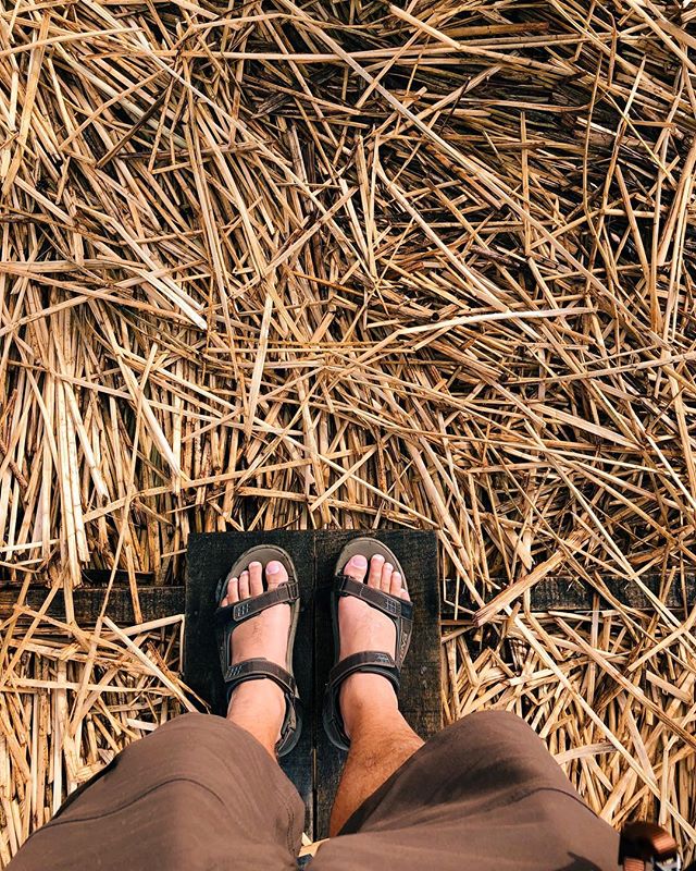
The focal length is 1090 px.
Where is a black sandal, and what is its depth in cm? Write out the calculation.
Location: (367, 655)
Opposite edges: (345, 749), (380, 542)
Apparent span = sqrt((380 - 345)^2 + (749 - 542)^2) = 210 px
Real span ≈ 27.5 cm
Depth = focal length * real span / apparent span = 1090 * 27.5 / 210 = 142.7 cm
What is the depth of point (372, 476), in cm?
146.7
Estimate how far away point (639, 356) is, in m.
1.458
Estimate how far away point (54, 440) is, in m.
1.432
